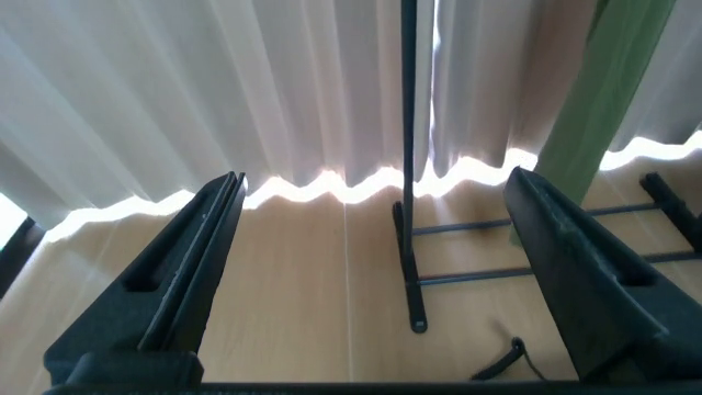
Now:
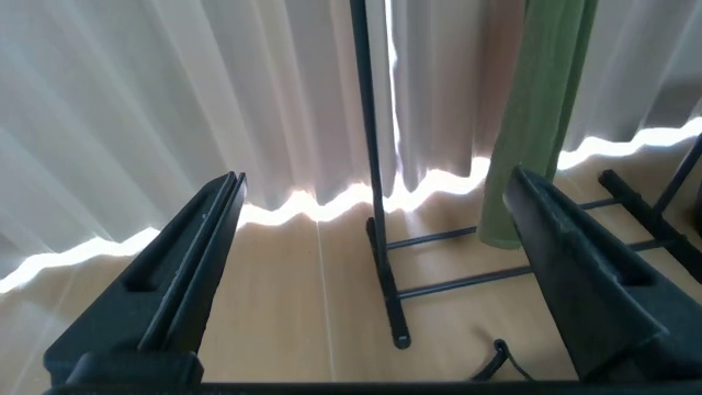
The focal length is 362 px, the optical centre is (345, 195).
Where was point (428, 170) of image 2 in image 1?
[459, 157]
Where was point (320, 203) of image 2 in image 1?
[349, 185]
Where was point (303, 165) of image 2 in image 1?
[335, 146]
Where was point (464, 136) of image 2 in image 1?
[501, 127]
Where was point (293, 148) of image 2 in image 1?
[326, 127]
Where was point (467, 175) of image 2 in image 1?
[500, 166]
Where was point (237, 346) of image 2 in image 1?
[261, 314]
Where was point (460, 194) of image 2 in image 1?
[490, 185]
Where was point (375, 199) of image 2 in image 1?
[406, 188]
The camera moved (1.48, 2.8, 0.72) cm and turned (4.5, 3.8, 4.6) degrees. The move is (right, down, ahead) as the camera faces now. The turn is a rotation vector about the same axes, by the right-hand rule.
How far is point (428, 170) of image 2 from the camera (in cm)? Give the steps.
Same point in image 1: (459, 157)
Lens distortion: small
Corrected for the turn = (459, 157) rotated by (-4.5, -3.8, -4.6) degrees = (430, 178)
Parallax in y = 178 - 170 = 8 px, too small to triangulate
Depth ≈ 109.4 cm
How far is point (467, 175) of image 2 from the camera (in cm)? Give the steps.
Same point in image 1: (500, 166)
Lens distortion: small
Corrected for the turn = (500, 166) rotated by (-4.5, -3.8, -4.6) degrees = (470, 184)
Parallax in y = 184 - 175 = 9 px, too small to triangulate
Depth ≈ 110.1 cm
